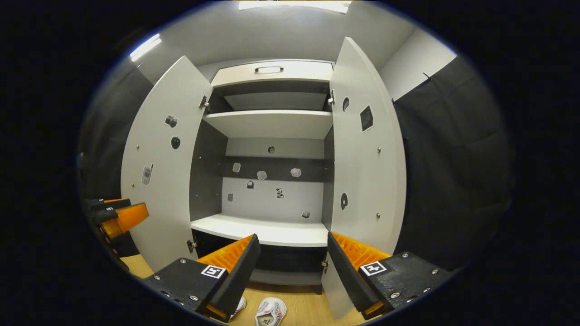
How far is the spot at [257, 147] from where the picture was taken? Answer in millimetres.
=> 693 mm
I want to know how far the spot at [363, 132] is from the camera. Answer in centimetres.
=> 21.8 cm
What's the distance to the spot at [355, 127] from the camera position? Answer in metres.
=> 0.257 m
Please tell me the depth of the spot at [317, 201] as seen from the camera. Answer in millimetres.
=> 648 mm
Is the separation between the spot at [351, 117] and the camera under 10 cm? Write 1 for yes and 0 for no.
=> 0
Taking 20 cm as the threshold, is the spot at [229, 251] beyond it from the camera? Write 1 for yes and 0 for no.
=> 0
